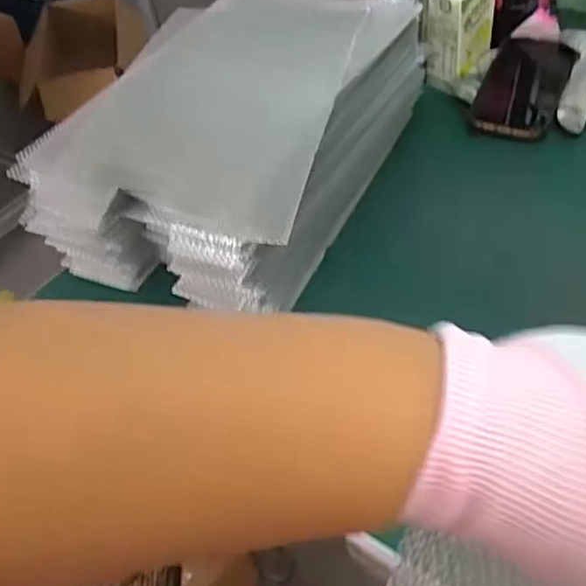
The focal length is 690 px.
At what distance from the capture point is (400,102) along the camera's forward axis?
68.6cm

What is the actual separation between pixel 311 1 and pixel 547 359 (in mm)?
597

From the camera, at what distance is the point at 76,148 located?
1.816ft

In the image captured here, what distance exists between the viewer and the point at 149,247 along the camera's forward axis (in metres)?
0.603

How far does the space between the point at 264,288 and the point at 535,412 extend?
1.154 feet

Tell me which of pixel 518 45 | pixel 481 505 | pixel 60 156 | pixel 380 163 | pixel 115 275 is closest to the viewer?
pixel 481 505

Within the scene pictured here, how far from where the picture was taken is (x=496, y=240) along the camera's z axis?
23.65 inches

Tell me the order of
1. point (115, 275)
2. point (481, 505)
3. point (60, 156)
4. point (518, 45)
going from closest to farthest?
1. point (481, 505)
2. point (60, 156)
3. point (115, 275)
4. point (518, 45)

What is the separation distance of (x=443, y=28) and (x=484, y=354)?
1.957ft

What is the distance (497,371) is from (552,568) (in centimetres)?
5.7

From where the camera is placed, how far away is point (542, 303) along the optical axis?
56.7 centimetres

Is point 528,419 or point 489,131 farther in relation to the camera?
point 489,131

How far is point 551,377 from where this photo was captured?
201 millimetres

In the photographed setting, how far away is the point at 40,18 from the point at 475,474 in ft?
8.694

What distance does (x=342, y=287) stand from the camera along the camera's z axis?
1.899ft

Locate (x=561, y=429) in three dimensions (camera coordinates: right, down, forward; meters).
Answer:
(0.074, 0.038, 0.189)

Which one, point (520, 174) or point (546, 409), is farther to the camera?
point (520, 174)

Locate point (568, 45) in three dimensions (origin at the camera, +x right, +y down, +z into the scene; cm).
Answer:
(30.0, -26.9, 74.2)

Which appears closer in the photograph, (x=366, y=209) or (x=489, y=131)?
(x=366, y=209)

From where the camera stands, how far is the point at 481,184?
64.1 cm

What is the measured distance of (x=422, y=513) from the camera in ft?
0.615

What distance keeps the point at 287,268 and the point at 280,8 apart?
0.312m

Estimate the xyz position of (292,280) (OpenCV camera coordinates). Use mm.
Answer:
(0, -10, 558)
